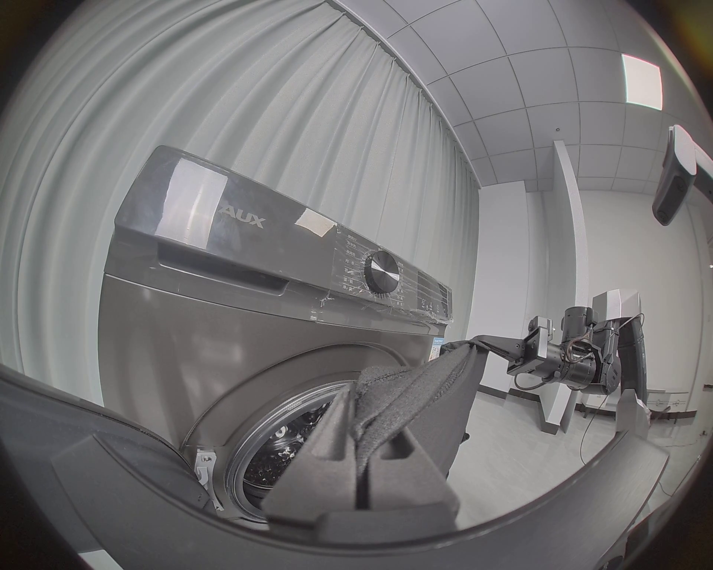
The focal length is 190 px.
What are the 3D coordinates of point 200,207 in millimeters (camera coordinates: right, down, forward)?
(-129, -64, 126)

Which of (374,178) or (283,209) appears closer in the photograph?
(283,209)

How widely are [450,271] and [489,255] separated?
3.393 ft

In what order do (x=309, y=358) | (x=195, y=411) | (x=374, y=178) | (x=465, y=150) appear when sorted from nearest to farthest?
(x=195, y=411), (x=309, y=358), (x=374, y=178), (x=465, y=150)

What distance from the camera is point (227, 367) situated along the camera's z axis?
0.153 meters

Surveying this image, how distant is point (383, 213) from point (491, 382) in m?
2.368

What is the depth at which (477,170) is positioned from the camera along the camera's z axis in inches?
90.05

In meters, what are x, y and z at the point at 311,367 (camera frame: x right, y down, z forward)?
(-0.057, 0.104, 0.227)

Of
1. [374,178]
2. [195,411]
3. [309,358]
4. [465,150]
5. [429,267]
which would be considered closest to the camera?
[195,411]

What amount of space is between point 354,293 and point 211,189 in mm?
186

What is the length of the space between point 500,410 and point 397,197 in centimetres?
217.4

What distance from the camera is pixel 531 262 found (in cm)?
191.3

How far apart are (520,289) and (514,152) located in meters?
1.727

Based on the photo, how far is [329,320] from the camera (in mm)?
223

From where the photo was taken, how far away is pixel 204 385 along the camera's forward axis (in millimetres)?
139

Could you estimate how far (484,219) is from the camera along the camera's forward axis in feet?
7.935

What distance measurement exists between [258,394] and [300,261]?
15.6cm

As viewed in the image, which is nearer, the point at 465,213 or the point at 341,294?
the point at 341,294

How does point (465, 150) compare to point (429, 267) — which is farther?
point (465, 150)

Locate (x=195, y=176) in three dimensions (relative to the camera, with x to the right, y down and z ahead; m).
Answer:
(-0.139, -0.094, 0.123)

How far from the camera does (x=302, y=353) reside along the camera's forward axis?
0.679 ft

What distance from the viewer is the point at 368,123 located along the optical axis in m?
0.956

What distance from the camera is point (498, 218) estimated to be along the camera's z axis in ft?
7.467
